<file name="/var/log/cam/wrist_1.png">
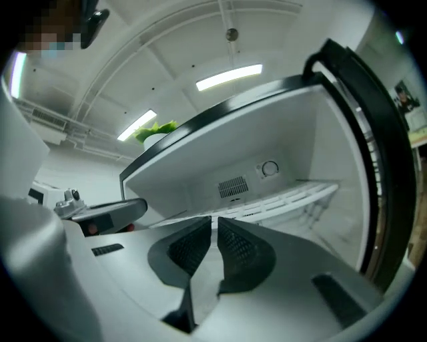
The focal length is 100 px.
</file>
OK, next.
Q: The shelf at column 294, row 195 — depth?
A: 0.12 metres
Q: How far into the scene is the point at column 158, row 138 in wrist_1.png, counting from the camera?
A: 0.26 metres
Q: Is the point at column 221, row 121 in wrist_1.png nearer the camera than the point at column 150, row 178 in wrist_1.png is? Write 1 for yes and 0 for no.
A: 1
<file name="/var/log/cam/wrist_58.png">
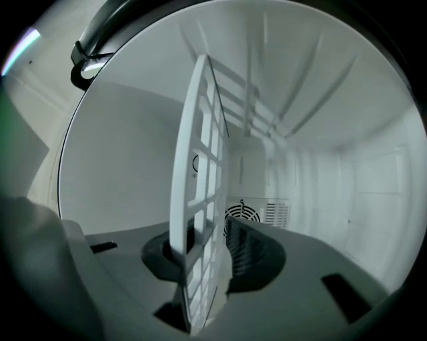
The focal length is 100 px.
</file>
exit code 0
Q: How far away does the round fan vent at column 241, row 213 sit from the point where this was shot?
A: 0.18 metres
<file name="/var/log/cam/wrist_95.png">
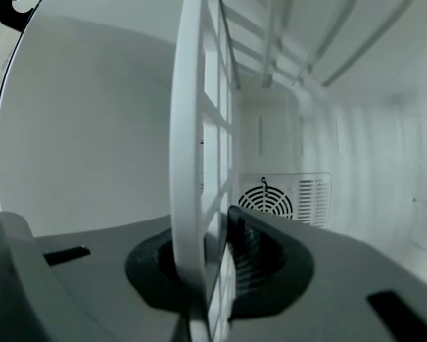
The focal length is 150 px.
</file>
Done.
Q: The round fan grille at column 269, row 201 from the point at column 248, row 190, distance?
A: 0.03 metres
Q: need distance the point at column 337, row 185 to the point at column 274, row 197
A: 0.10 metres
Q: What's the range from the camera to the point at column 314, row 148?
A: 0.18 metres
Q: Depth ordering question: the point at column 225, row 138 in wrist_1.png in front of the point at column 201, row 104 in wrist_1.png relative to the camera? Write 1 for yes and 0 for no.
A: 1
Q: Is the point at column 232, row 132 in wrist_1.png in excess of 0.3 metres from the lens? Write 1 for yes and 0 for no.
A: 0
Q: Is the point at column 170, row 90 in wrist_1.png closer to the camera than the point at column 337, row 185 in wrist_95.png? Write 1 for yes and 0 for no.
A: 0
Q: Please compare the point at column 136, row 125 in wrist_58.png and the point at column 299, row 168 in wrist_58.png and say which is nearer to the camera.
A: The point at column 136, row 125 in wrist_58.png
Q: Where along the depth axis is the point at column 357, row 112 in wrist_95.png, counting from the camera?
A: 0.15 metres
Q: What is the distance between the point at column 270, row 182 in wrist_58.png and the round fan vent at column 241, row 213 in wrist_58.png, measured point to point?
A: 0.08 metres
